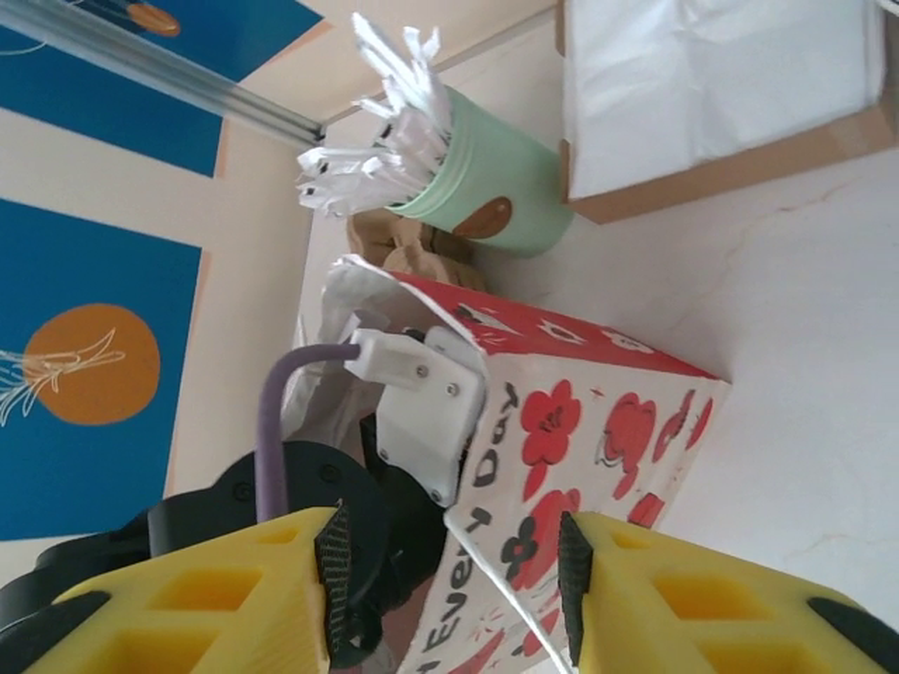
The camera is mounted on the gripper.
1. How far above or below the gripper's pointing line is the cardboard box at pixel <860, 134> in the wrist camera image?
Up: 0.035 meters
2. Figure out whether the cardboard box at pixel <860, 134> lies left or right of the hand.
Right
3. How far must you still advance to be level with the cardboard box at pixel <860, 134>?
0.273 meters
